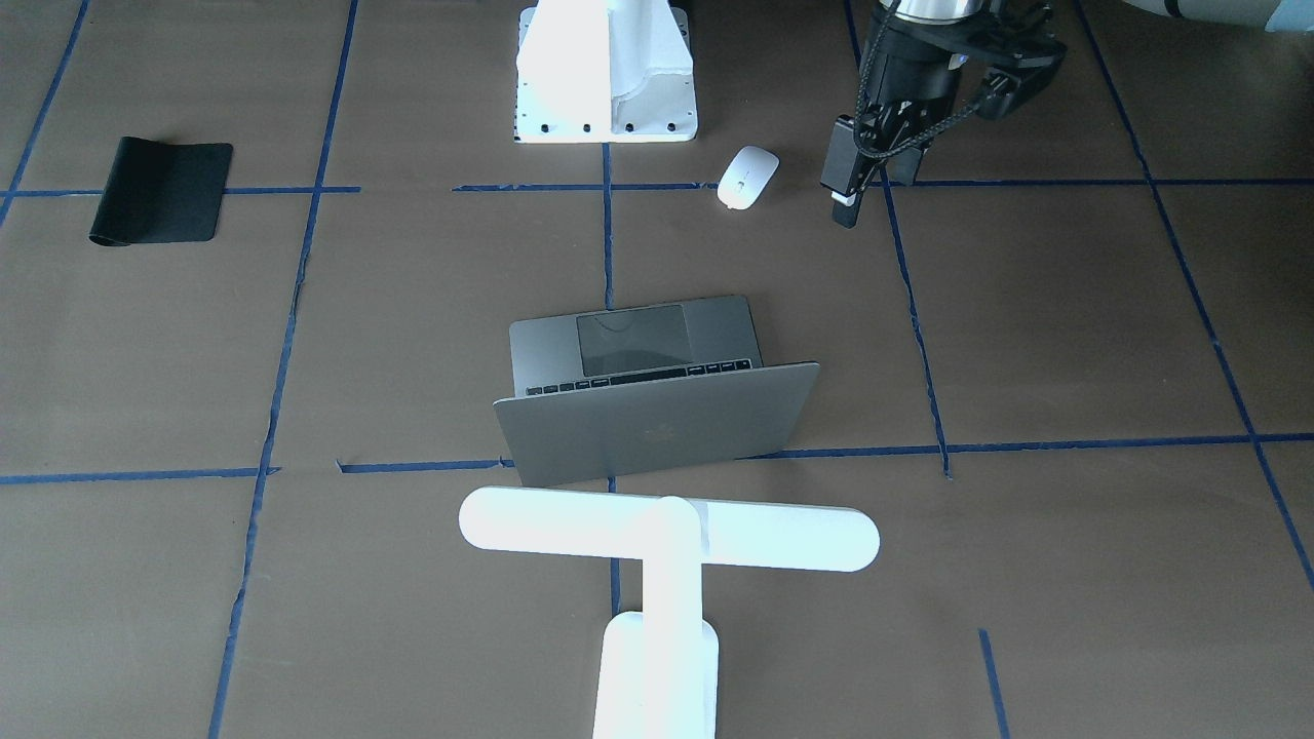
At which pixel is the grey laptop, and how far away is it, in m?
(616, 394), 0.653 m
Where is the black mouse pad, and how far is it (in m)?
(155, 192), 0.959 m
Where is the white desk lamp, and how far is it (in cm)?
(658, 672), 42.2 cm
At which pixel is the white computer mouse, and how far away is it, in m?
(747, 174), 0.986 m
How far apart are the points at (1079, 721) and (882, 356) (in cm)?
44.9
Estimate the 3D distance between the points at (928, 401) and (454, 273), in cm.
62.9
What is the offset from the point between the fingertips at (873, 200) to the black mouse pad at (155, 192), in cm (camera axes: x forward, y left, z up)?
32.1, 87.5, 9.0
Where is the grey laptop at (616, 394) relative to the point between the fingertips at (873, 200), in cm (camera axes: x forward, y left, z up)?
1.5, 23.2, -17.5
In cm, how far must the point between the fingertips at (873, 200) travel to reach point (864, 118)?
11.2
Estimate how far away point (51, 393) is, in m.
0.839
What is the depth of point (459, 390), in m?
0.863
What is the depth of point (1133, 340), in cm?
93.0
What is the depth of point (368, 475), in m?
0.816
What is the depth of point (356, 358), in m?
0.878
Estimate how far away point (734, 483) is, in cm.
83.1
